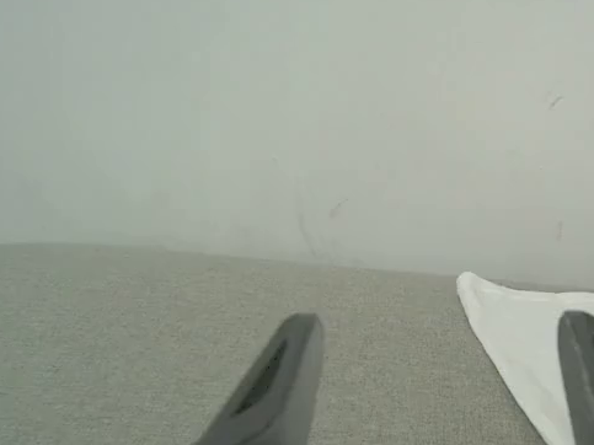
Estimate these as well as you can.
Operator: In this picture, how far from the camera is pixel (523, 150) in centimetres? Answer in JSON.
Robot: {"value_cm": 53.9}
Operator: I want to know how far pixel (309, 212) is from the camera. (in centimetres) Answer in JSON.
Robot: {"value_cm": 62.2}
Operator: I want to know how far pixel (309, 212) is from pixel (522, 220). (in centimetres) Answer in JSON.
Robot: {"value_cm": 21.2}
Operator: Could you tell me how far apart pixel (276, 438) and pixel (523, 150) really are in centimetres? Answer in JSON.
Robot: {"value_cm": 51.3}
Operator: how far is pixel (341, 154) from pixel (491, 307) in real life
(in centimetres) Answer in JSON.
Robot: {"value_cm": 24.9}
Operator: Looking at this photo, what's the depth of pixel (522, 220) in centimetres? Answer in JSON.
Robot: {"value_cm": 57.1}
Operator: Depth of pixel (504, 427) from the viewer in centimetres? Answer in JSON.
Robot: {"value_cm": 28.6}
